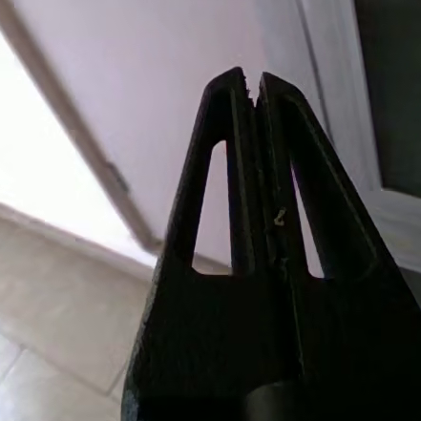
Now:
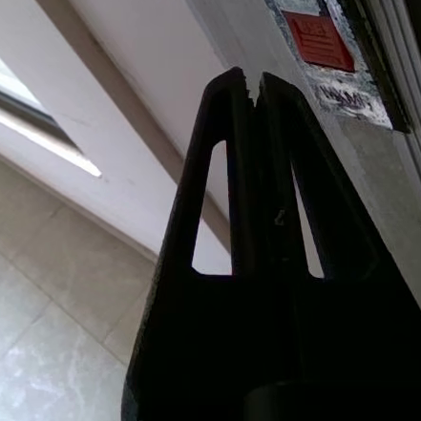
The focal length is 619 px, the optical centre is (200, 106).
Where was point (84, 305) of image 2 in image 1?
out of view
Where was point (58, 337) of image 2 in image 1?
out of view
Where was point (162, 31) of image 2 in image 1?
out of view
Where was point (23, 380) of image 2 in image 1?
out of view
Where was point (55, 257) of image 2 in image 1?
out of view
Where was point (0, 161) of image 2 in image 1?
out of view
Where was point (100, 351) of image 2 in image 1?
out of view
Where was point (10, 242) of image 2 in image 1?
out of view
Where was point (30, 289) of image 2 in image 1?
out of view
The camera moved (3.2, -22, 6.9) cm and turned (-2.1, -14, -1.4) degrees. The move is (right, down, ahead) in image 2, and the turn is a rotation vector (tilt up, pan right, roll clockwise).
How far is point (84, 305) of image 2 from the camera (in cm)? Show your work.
Match in image 1: out of view, so can't triangulate
Depth ≈ 198.6 cm
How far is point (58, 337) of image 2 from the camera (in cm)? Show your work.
Match in image 1: out of view, so can't triangulate
Depth ≈ 195.2 cm
